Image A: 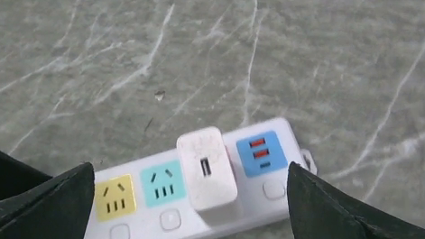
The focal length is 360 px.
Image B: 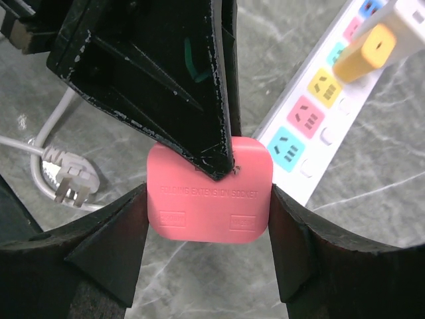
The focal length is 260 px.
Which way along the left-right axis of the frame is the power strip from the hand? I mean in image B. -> right
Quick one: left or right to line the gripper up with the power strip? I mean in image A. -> left
